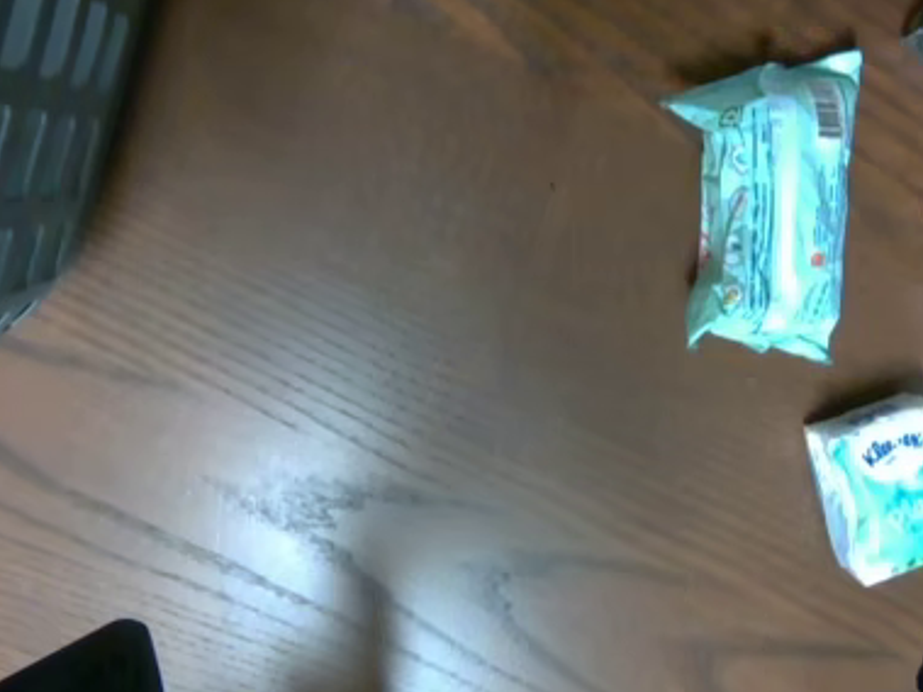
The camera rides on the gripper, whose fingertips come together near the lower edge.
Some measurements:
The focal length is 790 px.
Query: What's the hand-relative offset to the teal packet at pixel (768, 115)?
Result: right 89 millimeters, up 34 millimeters, forward 245 millimeters
